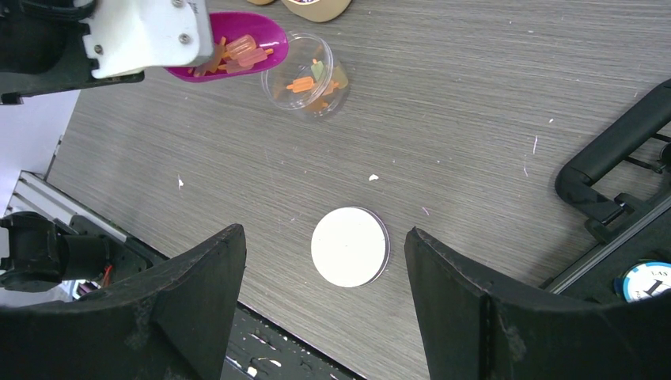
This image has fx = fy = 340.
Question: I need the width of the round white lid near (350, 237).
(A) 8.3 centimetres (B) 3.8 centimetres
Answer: (A)

